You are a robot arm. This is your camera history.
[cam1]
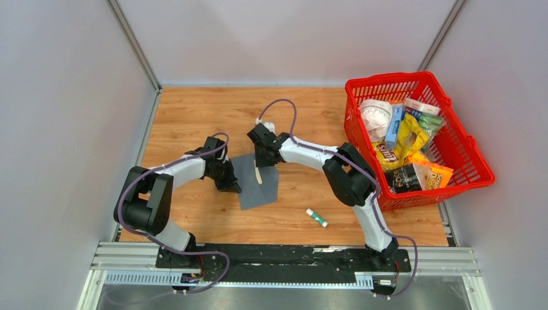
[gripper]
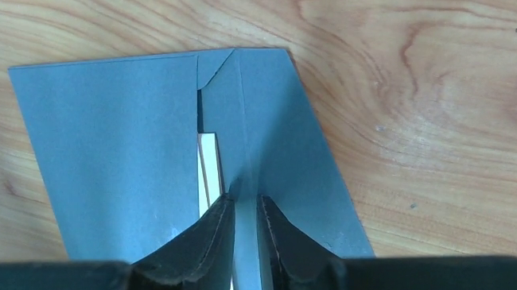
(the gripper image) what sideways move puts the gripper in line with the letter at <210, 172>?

left 11mm

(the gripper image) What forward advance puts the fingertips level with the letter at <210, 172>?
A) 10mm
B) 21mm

A

